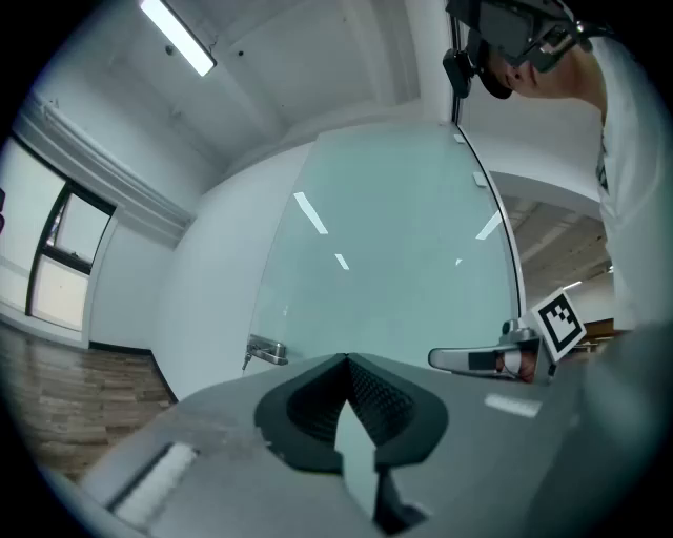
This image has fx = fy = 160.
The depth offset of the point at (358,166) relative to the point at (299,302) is 126 millimeters.
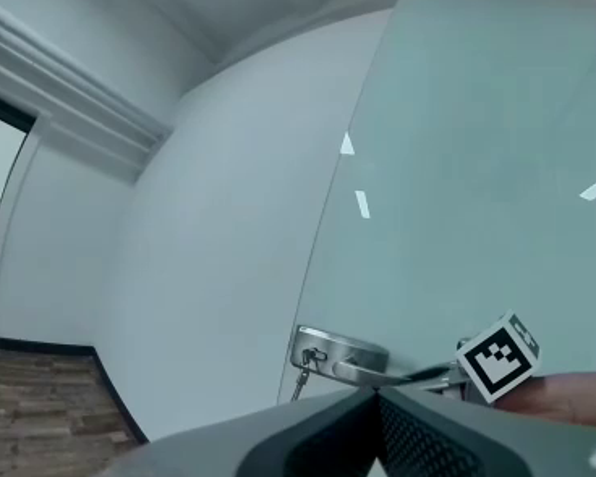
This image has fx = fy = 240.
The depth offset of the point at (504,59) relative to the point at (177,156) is -1130 millimeters.
